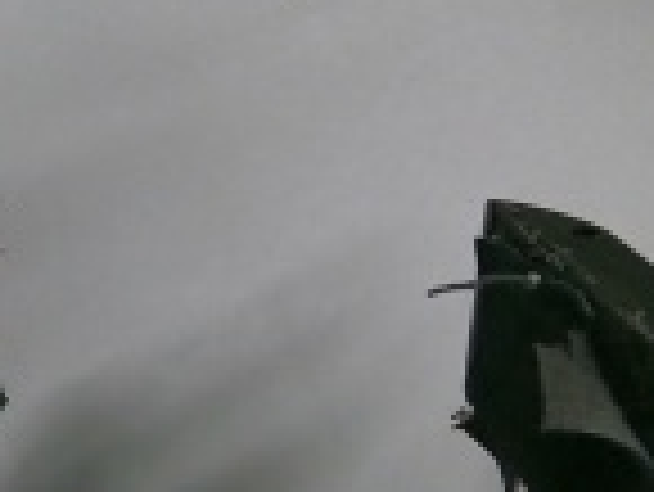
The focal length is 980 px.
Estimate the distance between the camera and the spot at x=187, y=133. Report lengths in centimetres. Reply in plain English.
The spot at x=187, y=133 appears at a camera distance of 15.1 cm.

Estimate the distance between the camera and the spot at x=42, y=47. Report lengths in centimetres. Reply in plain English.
The spot at x=42, y=47 appears at a camera distance of 14.9 cm.

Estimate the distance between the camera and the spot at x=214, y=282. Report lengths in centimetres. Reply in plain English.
The spot at x=214, y=282 appears at a camera distance of 14.0 cm.

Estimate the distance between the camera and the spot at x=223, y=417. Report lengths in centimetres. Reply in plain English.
The spot at x=223, y=417 appears at a camera distance of 13.1 cm.

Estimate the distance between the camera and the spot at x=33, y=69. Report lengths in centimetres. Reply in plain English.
The spot at x=33, y=69 appears at a camera distance of 14.6 cm.

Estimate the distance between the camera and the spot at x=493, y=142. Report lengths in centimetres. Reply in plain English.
The spot at x=493, y=142 appears at a camera distance of 17.4 cm.

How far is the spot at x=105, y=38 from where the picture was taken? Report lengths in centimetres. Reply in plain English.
The spot at x=105, y=38 sits 15.4 cm from the camera.

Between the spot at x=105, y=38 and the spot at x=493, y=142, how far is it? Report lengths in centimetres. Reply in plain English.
Going straight from the spot at x=493, y=142 to the spot at x=105, y=38 covers 6.8 cm.

